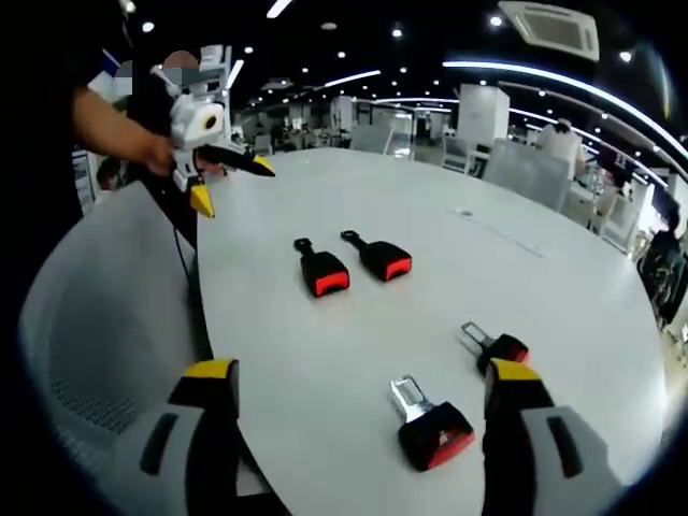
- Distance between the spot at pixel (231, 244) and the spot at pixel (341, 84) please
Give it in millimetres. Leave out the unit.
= 7038
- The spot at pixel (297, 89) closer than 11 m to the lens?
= Yes.
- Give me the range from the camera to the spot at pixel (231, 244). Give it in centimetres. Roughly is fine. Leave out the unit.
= 40
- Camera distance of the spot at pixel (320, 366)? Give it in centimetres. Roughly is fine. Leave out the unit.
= 20
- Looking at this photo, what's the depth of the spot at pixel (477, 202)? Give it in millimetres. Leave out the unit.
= 639
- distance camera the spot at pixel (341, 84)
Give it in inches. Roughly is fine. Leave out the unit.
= 202
